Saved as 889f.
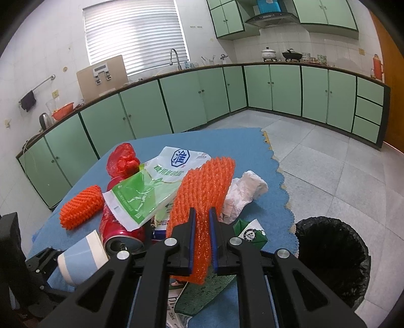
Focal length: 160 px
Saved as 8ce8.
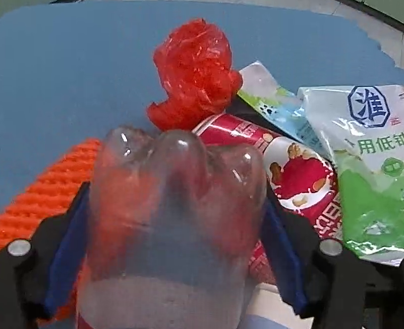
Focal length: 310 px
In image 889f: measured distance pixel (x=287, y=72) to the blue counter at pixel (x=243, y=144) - 192 cm.
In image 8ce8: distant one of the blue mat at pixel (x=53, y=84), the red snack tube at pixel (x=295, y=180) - The blue mat.
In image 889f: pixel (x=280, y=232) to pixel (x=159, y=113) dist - 167 cm.
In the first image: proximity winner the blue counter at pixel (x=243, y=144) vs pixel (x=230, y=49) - The blue counter at pixel (x=243, y=144).
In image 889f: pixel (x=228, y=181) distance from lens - 15 cm.
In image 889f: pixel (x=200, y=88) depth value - 171 cm.
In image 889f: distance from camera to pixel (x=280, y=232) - 16 cm.
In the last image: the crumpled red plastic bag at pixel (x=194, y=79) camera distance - 20 cm.
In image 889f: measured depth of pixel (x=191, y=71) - 154 cm.
